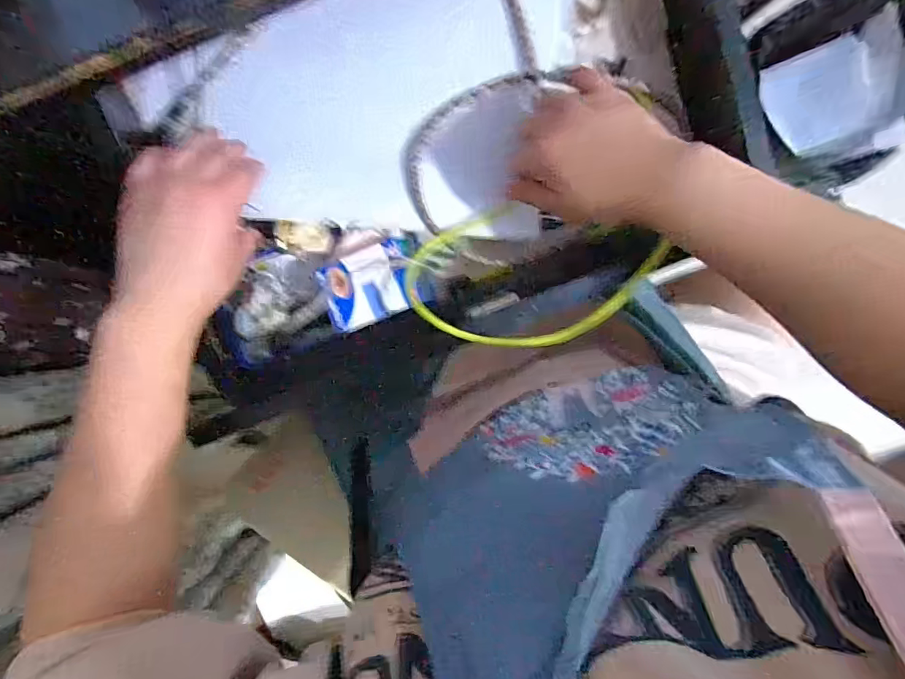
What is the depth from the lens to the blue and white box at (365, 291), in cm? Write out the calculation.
Edge pixels: (321, 288), (412, 251)
Real size parallel to the image plane: about 8.3 cm
Size in pixels = sqrt((412 - 321)^2 + (288 - 251)^2) = 98 px
Focal length: about 500 px
Depth = focal length * real size / size in pixels = 500 * 8.3 / 98 = 42.3 cm
